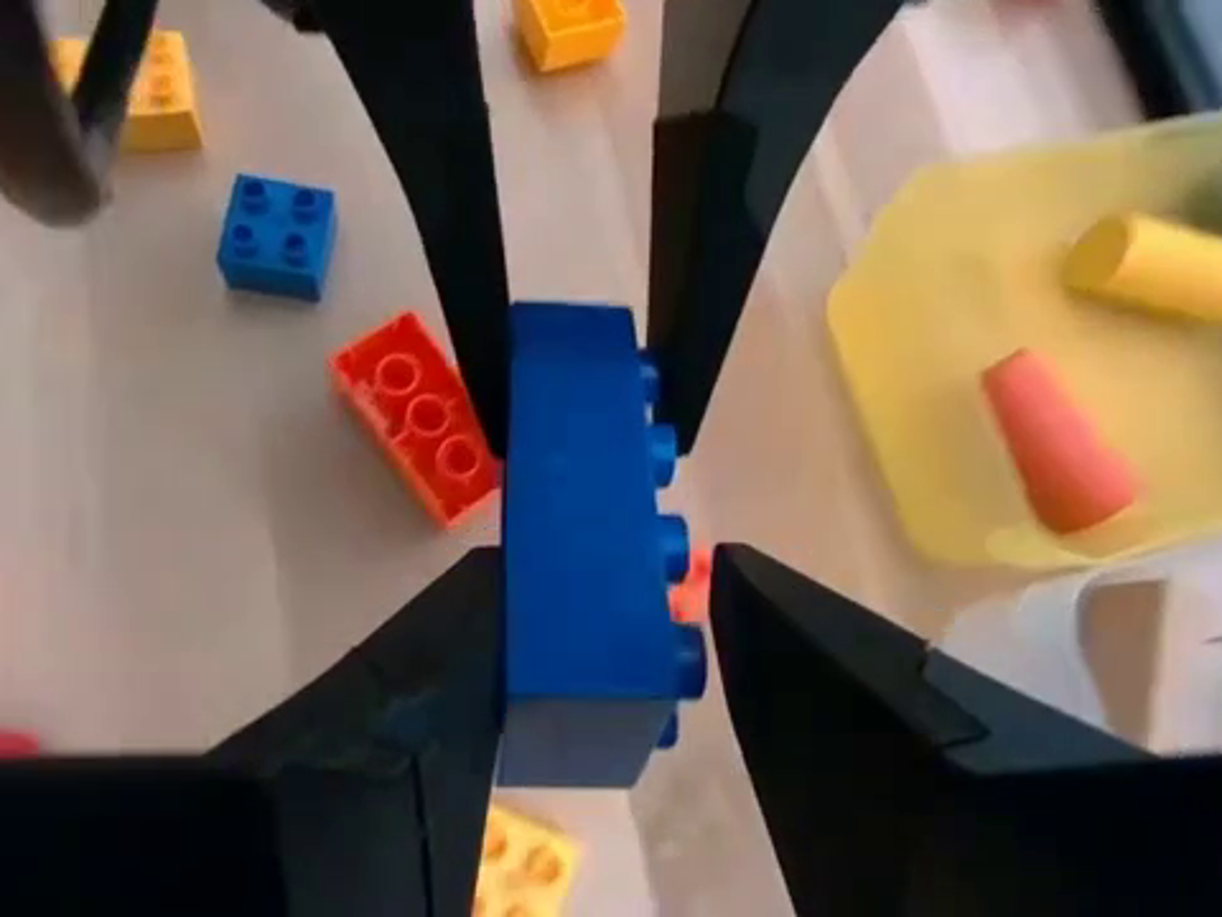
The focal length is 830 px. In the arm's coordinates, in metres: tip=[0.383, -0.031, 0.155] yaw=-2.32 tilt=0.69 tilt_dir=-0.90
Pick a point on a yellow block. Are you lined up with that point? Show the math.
Yellow block: pixel (1146, 263)
Where the gripper would land if lowered straight down: (606, 600)
Gap right in the picture ≈ 0.235 m
Gap up in the picture ≈ 0.147 m
Picture right, in the arm's axes = (cos(yaw), sin(yaw)) = (cos(-2.32), sin(-2.32)) = (-0.681, -0.732)
Picture up, in the arm's axes = (-sin(yaw), cos(yaw)) = (0.732, -0.681)
Move = gap right * picture right + gap up * picture up = 0.235 * (-0.681, -0.732) + 0.147 * (0.732, -0.681) = (-0.052, -0.272) m
Target = tip + move = (0.383, -0.031) + (-0.052, -0.272) = (0.331, -0.303) m
Length of the move = sqrt((-0.052)^2 + (-0.272)^2) = 0.277 m
Lined up (within 0.02 m)? 0.277 >= 0.02, so no
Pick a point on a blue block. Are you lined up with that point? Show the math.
Blue block: pixel (604, 661)
Where the gripper would land if lowered straight down: (606, 600)
Gap right in the picture ≈ -0.004 m
Gap up in the picture ≈ -0.009 m
Picture right, in the arm's axes = (cos(yaw), sin(yaw)) = (cos(-2.32), sin(-2.32)) = (-0.681, -0.732)
Picture up, in the arm's axes = (-sin(yaw), cos(yaw)) = (0.732, -0.681)
Move = gap right * picture right + gap up * picture up = -0.004 * (-0.681, -0.732) + (-0.009) * (0.732, -0.681) = (-0.004, 0.009) m
Target = tip + move = (0.383, -0.031) + (-0.004, 0.009) = (0.379, -0.022) m
Length of the move = sqrt((-0.004)^2 + 0.009^2) = 0.010 m
Lined up (within 0.02 m)? 0.010 < 0.02, so yes
